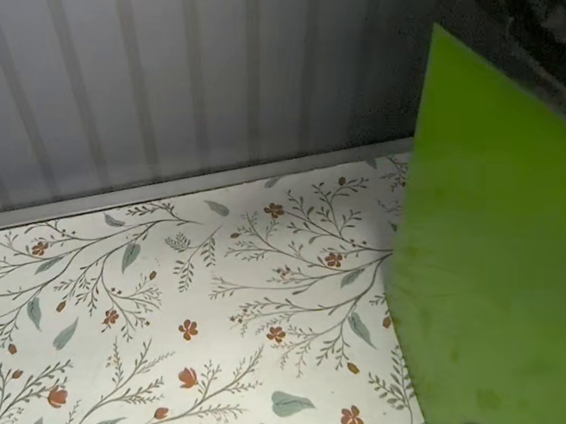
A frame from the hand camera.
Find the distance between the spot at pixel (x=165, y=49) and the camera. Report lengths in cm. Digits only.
46.6
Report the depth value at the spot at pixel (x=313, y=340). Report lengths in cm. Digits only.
45.7
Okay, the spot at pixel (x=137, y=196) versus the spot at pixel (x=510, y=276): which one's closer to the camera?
spot at pixel (x=510, y=276)
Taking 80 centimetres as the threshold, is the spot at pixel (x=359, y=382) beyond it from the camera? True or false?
False.
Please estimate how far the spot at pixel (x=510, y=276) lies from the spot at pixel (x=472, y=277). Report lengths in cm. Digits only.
4.0
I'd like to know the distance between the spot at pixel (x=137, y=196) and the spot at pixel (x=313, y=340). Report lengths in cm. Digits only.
23.3
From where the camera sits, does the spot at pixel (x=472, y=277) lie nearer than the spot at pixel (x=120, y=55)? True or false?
True.
